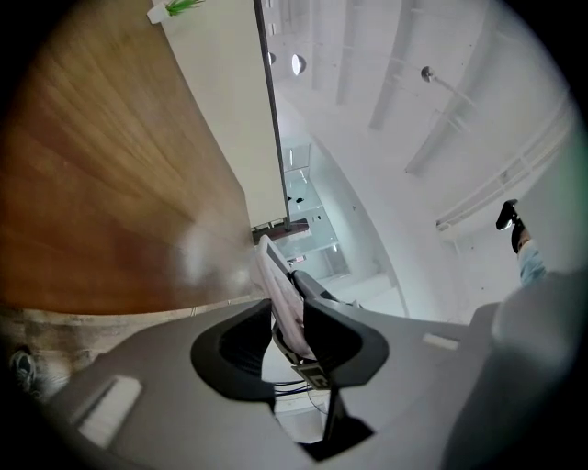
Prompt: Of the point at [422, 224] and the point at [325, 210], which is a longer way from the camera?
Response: point at [325, 210]

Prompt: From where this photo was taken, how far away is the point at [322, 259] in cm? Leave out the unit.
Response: 397

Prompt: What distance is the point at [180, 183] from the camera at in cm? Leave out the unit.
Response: 22

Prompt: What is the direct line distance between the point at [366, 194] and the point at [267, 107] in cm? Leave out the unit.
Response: 202

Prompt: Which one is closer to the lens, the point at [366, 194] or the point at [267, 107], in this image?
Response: point at [267, 107]

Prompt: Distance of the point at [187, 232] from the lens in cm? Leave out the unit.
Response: 22

